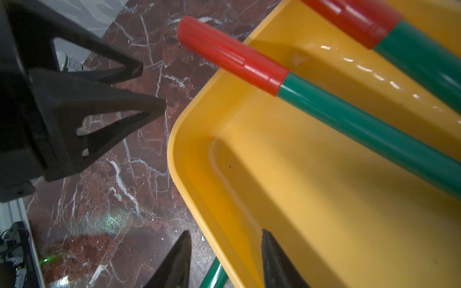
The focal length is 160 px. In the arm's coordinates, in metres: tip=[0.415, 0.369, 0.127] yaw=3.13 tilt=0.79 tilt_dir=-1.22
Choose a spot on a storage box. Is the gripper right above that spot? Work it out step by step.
Storage box: pixel (179, 130)
Where the gripper would land: (256, 214)
Gap right in the picture ~ -0.068 m
Gap up in the picture ~ 0.084 m
Picture right, in the arm's axes = (cos(yaw), sin(yaw)) = (cos(3.13), sin(3.13)) = (-1.000, 0.012)
Picture up, in the arm's axes = (-sin(yaw), cos(yaw)) = (-0.012, -1.000)
Move = gap right * picture right + gap up * picture up = -0.068 * (-1.000, 0.012) + 0.084 * (-0.012, -1.000) = (0.067, -0.085) m
Target = tip + move = (0.415, 0.369) + (0.067, -0.085) = (0.482, 0.284) m
Distance to move = sqrt(0.067**2 + (-0.085)**2) = 0.108 m
Lined up (within 0.02 m)? 0.108 >= 0.02, so no
